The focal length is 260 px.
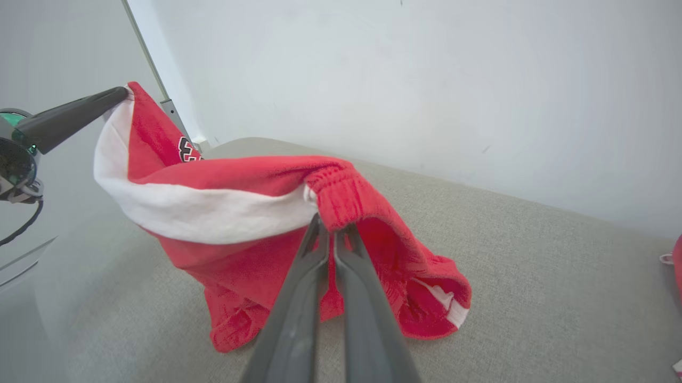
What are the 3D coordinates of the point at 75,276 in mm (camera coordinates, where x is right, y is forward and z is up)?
(-373, 355, -91)

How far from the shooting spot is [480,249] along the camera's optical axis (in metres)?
0.292

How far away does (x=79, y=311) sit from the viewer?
0.306m

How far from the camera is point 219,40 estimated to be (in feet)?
2.601

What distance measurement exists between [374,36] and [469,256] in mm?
473

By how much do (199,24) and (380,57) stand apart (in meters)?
0.664

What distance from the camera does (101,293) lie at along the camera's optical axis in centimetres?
32.5

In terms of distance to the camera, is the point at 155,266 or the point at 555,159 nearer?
the point at 155,266

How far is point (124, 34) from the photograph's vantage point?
0.922 m

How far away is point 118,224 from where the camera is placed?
0.436m

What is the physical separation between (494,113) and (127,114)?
53.3 centimetres

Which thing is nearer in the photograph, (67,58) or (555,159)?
(555,159)

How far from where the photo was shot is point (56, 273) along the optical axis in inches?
14.53

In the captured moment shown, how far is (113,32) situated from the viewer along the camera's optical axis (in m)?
0.896

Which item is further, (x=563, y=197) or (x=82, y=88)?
(x=82, y=88)

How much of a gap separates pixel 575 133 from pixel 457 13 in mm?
275

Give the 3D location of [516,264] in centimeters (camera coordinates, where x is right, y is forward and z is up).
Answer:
(18.9, 27.1, -5.5)

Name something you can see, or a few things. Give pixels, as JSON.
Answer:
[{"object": "garment", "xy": [240, 208]}]
